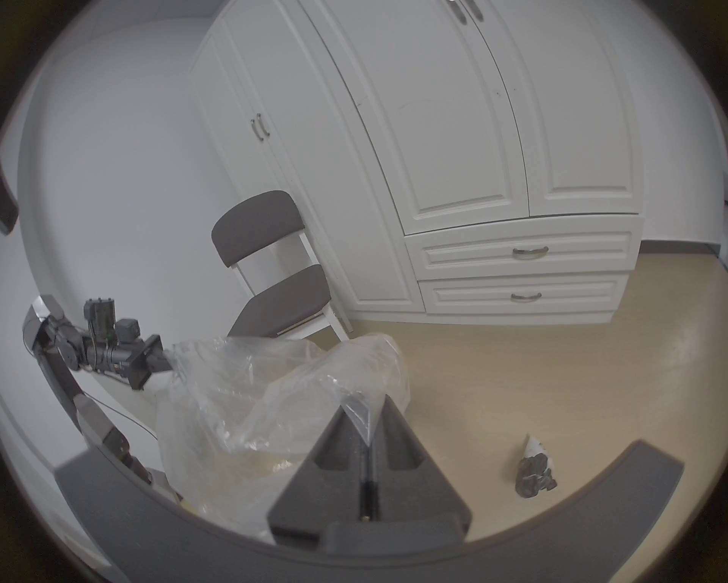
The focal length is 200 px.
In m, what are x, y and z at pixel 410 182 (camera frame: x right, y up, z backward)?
(0.139, 0.330, -0.538)

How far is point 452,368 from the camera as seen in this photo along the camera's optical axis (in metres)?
0.662

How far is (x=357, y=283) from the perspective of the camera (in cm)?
92.3

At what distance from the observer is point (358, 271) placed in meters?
0.872

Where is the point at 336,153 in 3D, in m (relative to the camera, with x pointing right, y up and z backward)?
(-0.089, 0.457, -0.566)

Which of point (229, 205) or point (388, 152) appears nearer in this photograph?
point (388, 152)

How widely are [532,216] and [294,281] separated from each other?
2.719 feet

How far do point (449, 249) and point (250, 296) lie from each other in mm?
838

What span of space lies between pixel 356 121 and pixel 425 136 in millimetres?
213

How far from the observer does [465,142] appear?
0.400 meters

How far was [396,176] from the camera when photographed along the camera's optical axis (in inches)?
21.39

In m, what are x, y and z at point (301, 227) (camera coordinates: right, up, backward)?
(-0.255, 0.264, -0.765)

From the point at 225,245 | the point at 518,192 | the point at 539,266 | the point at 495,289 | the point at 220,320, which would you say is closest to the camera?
the point at 518,192

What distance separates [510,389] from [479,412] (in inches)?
5.09

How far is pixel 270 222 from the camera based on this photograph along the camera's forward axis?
2.359 feet

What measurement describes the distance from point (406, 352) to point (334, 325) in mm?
388

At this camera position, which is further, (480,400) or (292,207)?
(292,207)

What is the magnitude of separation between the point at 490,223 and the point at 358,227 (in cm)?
45.5

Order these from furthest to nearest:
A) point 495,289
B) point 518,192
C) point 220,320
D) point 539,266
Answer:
point 220,320 > point 495,289 > point 539,266 > point 518,192

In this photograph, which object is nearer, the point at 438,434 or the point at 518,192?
the point at 518,192

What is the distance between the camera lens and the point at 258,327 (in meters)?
0.530

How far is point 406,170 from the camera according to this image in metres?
0.520

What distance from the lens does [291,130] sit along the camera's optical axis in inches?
22.08
